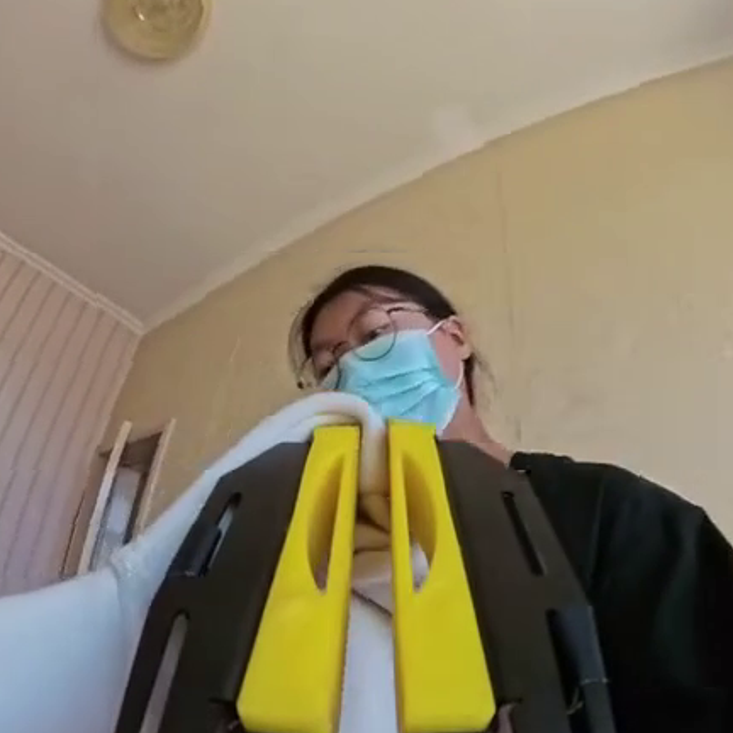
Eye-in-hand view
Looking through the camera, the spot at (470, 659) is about 2.5 in away.
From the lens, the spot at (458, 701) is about 2.3 in away.
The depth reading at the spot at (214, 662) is 2.4 in.
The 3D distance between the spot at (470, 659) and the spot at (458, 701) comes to 0.3 in.
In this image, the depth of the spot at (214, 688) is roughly 2.3 in.
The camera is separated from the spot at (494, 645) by 2.6 in.
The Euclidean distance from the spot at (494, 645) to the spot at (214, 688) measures 1.7 in.
